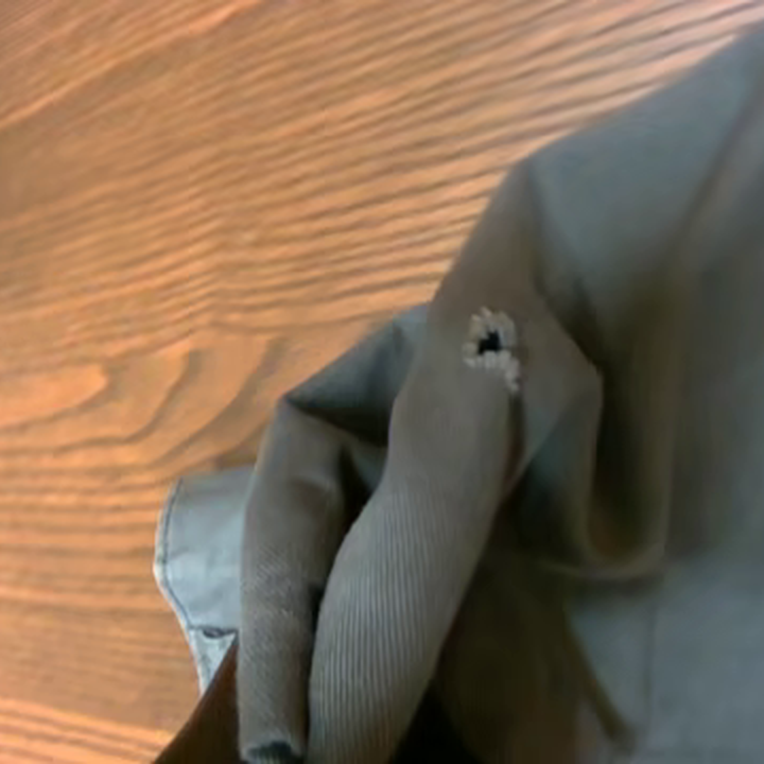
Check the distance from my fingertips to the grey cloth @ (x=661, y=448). The distance from the fingertips to the grey cloth @ (x=661, y=448) is 7.8 centimetres.
